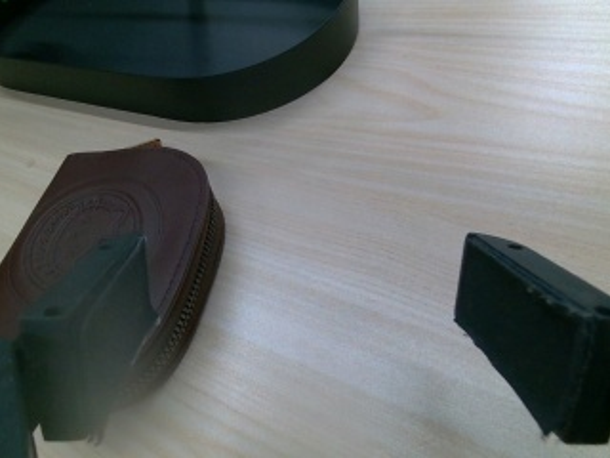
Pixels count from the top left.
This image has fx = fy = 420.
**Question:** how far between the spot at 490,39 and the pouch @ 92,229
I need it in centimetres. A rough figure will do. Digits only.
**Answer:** 22

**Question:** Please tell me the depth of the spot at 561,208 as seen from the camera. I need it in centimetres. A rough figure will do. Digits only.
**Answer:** 17

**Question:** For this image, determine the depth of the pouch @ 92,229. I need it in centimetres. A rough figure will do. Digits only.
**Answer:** 15

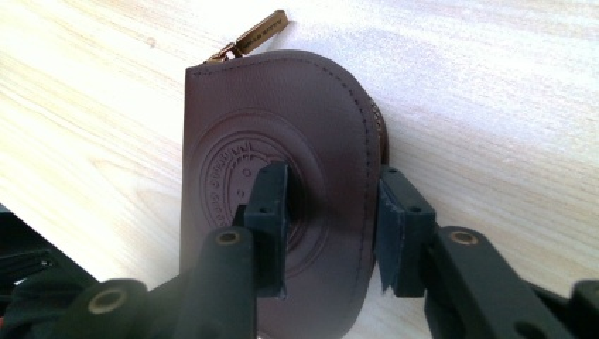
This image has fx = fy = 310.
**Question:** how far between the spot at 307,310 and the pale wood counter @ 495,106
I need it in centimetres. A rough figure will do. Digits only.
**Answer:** 9

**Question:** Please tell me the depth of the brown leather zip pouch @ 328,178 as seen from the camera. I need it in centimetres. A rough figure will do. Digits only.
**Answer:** 10

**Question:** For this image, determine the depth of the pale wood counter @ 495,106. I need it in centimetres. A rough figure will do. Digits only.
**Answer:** 11

